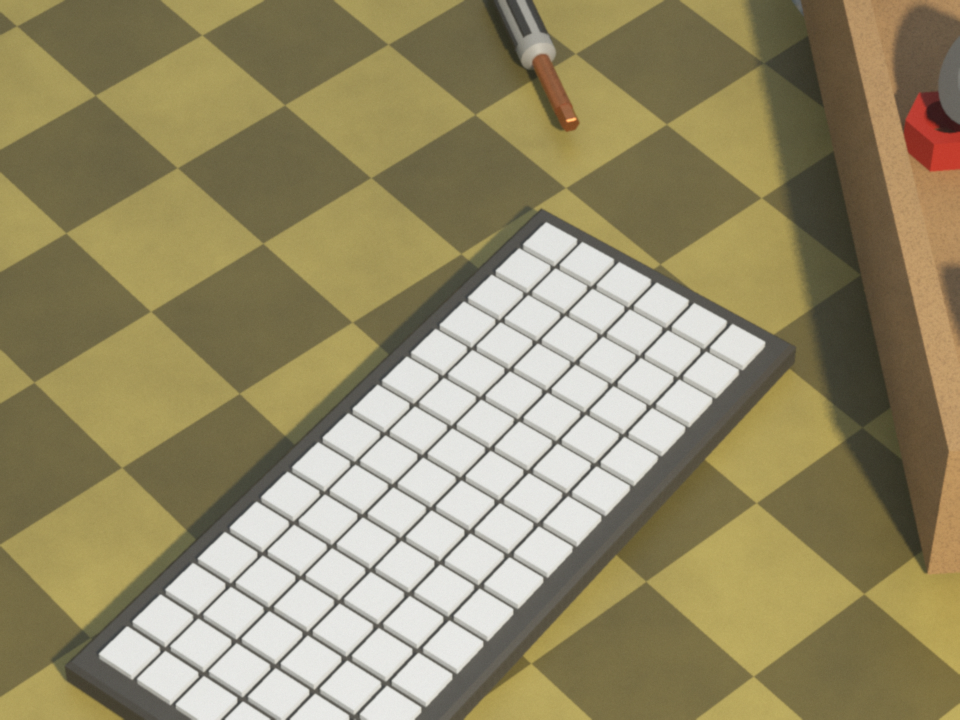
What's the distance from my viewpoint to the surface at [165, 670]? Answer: The camera is 1.20 m from the surface at [165, 670].
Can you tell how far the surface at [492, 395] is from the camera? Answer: The surface at [492, 395] sits about 1.29 m away.
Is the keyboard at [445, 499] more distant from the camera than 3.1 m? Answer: No.
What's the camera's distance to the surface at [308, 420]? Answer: 1.31 m, roughly.
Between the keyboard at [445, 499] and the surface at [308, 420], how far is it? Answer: Best guess: 0.08 m.
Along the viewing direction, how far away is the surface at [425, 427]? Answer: Looks like 1.28 m.
